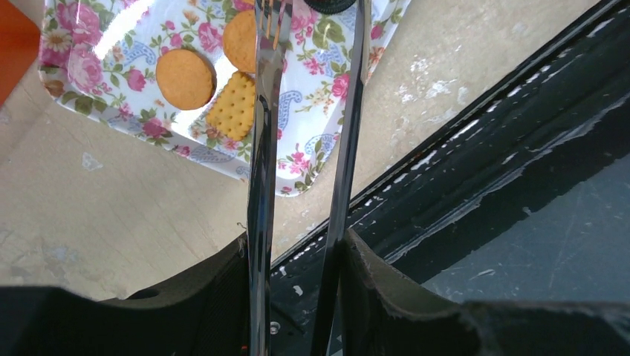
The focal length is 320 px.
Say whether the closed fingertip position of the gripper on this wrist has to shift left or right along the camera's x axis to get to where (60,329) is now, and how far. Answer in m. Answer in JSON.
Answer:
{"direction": "left", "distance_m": 0.021}

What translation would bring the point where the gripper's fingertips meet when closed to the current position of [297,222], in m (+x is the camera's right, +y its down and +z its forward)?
(-0.013, 0.014, 0.150)

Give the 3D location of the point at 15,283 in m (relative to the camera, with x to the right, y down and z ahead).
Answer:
(-0.305, 0.103, 0.318)

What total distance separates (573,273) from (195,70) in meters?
0.399

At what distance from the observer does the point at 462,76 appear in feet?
0.809

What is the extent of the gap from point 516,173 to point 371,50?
16.6 centimetres

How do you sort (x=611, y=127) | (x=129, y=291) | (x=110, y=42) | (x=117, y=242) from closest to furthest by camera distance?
(x=110, y=42) → (x=611, y=127) → (x=117, y=242) → (x=129, y=291)

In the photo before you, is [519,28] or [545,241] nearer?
[519,28]

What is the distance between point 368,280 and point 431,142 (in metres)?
0.208

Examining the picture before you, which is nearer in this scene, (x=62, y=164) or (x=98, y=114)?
(x=98, y=114)

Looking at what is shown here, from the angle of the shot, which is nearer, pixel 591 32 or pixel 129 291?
pixel 591 32

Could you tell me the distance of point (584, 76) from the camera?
24.5 cm

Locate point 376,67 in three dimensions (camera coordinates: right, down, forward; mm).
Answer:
(43, -87, 242)

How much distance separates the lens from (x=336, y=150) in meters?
0.269

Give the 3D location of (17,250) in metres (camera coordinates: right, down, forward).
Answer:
(-0.288, 0.066, 0.301)

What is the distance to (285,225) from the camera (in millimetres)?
299

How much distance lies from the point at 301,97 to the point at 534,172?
0.210 metres

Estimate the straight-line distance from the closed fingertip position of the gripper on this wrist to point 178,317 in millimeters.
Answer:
93

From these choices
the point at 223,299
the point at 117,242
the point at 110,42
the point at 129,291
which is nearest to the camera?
the point at 223,299

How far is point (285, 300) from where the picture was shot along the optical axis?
1.089 feet

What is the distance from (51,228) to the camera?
0.960ft

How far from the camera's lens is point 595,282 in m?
0.326

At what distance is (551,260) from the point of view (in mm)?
314

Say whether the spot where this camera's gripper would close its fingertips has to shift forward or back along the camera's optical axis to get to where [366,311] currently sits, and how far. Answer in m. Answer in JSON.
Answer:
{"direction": "back", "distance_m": 0.071}

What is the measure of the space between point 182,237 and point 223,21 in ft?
0.638

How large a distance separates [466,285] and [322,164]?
0.668ft

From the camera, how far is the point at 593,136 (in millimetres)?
261
